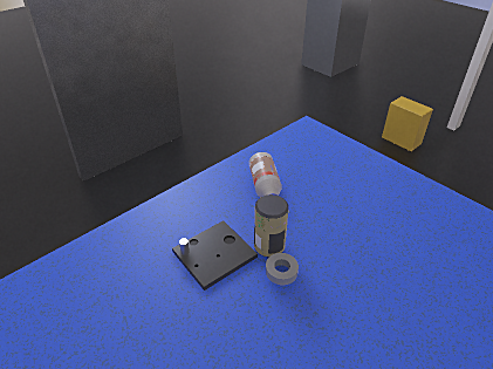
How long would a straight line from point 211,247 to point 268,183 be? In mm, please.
204
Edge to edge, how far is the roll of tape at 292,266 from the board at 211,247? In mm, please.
27
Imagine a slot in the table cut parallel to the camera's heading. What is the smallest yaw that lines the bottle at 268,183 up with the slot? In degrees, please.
9
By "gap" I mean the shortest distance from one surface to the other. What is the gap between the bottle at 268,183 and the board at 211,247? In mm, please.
100
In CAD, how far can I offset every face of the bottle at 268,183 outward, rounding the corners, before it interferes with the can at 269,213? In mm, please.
68
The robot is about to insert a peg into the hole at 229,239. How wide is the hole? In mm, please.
25
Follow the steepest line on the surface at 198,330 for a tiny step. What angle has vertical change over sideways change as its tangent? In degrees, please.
0
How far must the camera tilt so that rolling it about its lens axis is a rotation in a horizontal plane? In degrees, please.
49
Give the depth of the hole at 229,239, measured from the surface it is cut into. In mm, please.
8
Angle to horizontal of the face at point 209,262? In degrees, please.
0
